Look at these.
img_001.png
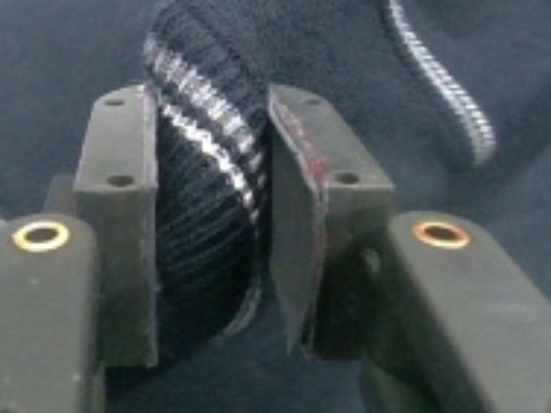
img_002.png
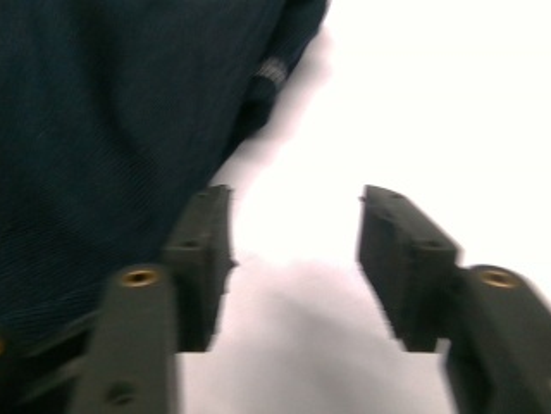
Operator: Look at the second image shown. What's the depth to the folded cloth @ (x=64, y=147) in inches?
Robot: 6.3 in.
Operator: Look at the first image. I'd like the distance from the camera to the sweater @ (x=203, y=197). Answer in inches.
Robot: 4.1 in.
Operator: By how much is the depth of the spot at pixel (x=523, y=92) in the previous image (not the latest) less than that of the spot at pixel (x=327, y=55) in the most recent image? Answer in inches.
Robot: 1.3 in.
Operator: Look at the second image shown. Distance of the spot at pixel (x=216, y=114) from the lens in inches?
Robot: 6.5 in.
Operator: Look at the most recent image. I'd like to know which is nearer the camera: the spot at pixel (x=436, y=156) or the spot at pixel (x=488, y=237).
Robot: The spot at pixel (x=488, y=237).
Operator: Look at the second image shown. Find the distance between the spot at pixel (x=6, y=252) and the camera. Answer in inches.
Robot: 5.1 in.
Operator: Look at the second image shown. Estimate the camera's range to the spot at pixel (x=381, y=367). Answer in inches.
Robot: 4.5 in.
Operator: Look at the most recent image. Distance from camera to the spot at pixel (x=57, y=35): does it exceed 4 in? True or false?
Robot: True.
